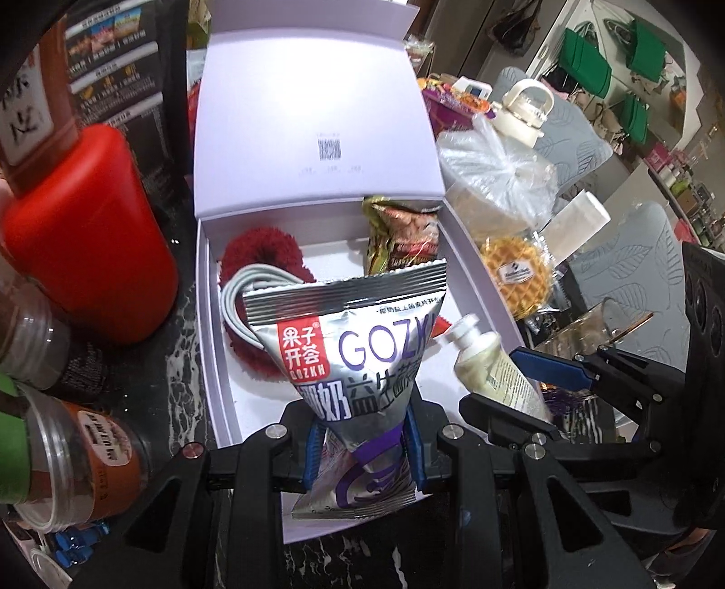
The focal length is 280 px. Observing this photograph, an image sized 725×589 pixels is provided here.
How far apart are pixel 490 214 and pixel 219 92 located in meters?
0.272

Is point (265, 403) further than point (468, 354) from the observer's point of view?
Yes

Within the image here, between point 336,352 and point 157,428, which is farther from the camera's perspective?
point 157,428

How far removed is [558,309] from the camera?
25.1 cm

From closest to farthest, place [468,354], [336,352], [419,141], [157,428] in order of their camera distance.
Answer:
[336,352]
[468,354]
[157,428]
[419,141]

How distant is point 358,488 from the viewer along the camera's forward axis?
0.094 metres

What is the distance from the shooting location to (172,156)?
182mm

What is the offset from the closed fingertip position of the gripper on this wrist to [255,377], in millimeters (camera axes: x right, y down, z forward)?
(-77, 17, 59)

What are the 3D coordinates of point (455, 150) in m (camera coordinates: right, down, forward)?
(0.096, -0.158, 0.238)

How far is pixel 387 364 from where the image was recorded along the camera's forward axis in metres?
0.080

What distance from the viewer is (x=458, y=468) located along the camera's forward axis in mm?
62

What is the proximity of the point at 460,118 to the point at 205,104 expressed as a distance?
0.318 metres

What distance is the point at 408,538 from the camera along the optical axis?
16.0 centimetres

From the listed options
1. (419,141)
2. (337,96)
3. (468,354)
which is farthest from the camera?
(419,141)

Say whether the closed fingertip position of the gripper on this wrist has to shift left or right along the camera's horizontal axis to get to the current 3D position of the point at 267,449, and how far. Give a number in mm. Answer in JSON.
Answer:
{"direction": "left", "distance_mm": 27}

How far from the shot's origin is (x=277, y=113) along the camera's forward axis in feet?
0.608

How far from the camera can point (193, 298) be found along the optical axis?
0.208 m

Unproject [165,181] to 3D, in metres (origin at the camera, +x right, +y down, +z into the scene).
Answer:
(-0.182, -0.116, 0.192)

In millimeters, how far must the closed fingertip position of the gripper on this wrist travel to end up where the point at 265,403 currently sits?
94

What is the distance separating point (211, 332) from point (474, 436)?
0.161 m

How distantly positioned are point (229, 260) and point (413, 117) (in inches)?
8.64

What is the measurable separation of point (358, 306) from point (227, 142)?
19.0 centimetres

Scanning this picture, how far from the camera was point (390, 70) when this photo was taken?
21.6 cm

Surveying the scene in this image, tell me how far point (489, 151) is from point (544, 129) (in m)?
0.468

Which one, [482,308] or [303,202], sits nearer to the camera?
[303,202]

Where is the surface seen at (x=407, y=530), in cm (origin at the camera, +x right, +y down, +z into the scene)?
(3.6, 17.5, 16.4)

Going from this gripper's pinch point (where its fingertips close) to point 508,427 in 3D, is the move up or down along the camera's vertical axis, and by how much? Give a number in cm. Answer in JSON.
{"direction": "down", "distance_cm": 2.0}
